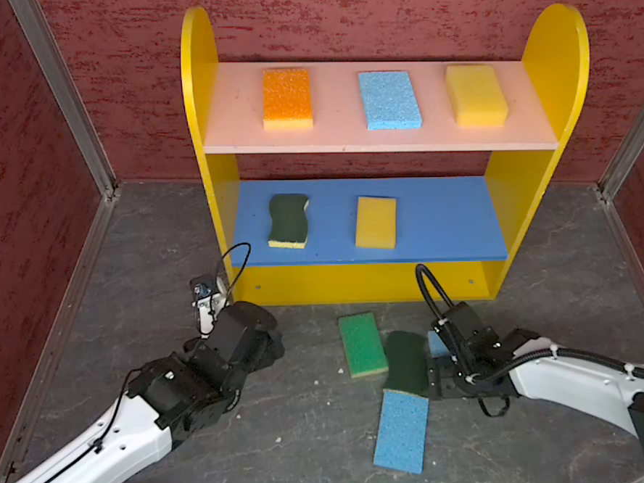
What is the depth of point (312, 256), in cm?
93.2
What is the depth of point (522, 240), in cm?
89.0
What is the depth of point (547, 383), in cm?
60.6
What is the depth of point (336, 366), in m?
0.954
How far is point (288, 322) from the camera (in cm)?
101.4
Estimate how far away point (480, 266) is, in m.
1.082
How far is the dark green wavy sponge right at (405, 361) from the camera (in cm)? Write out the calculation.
True span ~ 11.2 cm
Edge pixels: (405, 331), (405, 391)
Span in the image = 391 - 331 = 60 px
Focal length ~ 520 px
Depth = focal length * true span / span in the image = 520 * 11.2 / 60 = 97.1 cm
